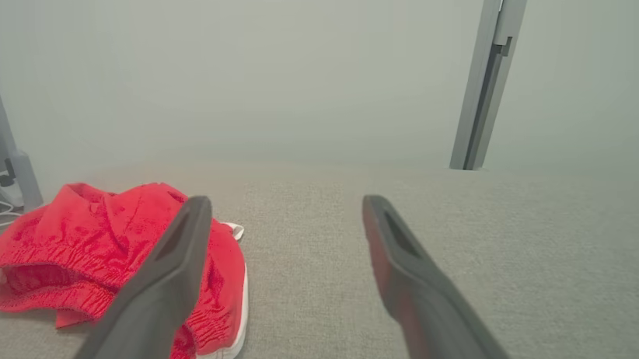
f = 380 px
Check: the garment at (92, 249) nearer than 14 centimetres to camera?
Answer: No
Okay, the spot at (249, 152) versus the spot at (403, 273): which one's closer to the camera?
Answer: The spot at (403, 273)
Compute the norm of the vector from the spot at (490, 228) to the garment at (92, 249). Give it in cm.
Answer: 32.3 centimetres
From the camera, how far is the spot at (458, 77), in cm?
Answer: 70.7 centimetres
What distance is the spot at (490, 228) from the camera at, in cm?
Answer: 35.1 centimetres
how far is the spot at (458, 77) from the spot at (403, 273) in real life
Give it in cm.
Answer: 70.2 centimetres
depth from camera for the spot at (60, 116)
Give it in cm.
Answer: 74.1 centimetres
Quick one: depth of the spot at (623, 27), in cm?
Answer: 66.5 centimetres
